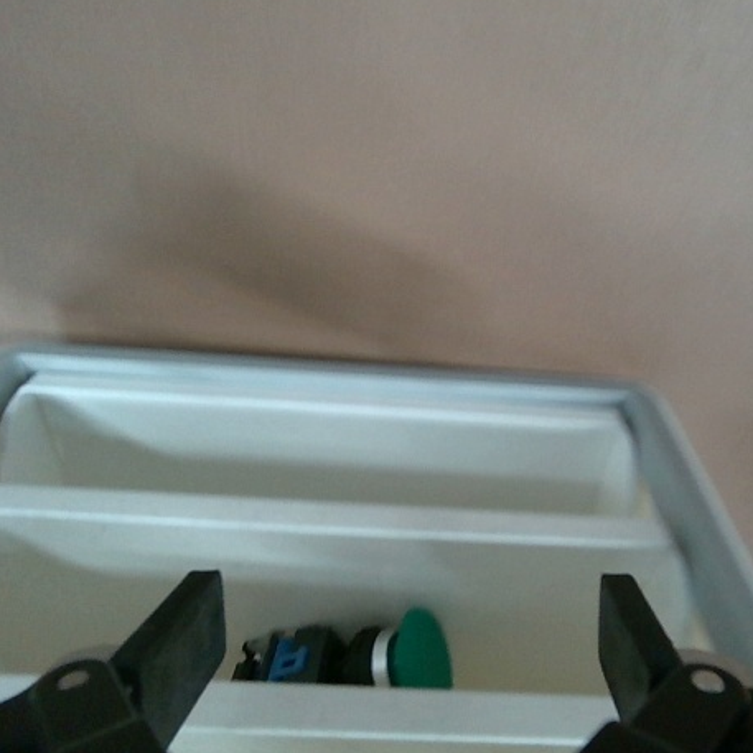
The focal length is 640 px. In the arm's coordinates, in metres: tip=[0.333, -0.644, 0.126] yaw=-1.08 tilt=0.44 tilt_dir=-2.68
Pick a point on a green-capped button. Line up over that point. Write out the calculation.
Green-capped button: pixel (414, 651)
Going straight down, the gripper lands at: (429, 367)
Error right in the image ≈ -0.004 m
Error up in the image ≈ -0.063 m
Image right, in the arm's axes = (cos(yaw), sin(yaw)) = (cos(-1.08), sin(-1.08)) = (0.471, -0.882)
Image up, in the arm's axes = (-sin(yaw), cos(yaw)) = (0.882, 0.471)
Move = error right * image right + error up * image up = -0.004 * (0.471, -0.882) + (-0.063) * (0.882, 0.471) = (-0.057, -0.026) m
Target = tip + move = (0.333, -0.644) + (-0.057, -0.026) = (0.276, -0.670) m
Length of the move = sqrt((-0.057)^2 + (-0.026)^2) = 0.063 m
Lined up to begin with (within 0.02 m)? 0.063 >= 0.02, so no
